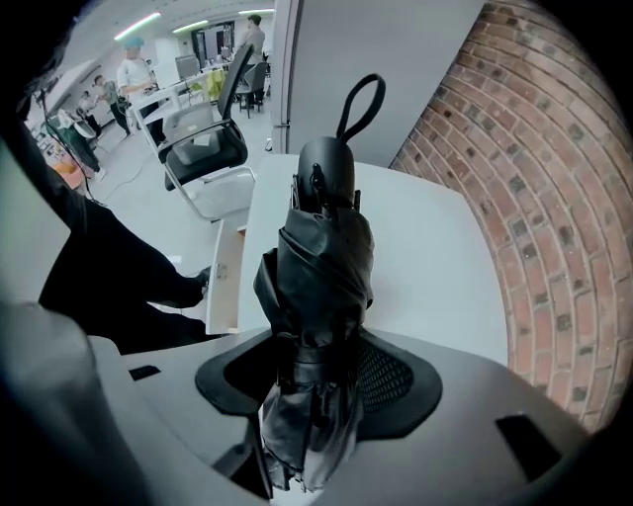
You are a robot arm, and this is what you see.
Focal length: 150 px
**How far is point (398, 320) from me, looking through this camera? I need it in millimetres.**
202

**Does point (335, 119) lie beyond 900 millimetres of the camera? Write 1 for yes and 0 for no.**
0

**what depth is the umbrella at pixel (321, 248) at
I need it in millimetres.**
77

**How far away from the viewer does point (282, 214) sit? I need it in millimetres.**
220

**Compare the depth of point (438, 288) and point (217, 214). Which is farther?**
point (217, 214)

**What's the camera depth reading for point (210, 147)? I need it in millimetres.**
597

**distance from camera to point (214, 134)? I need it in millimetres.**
555

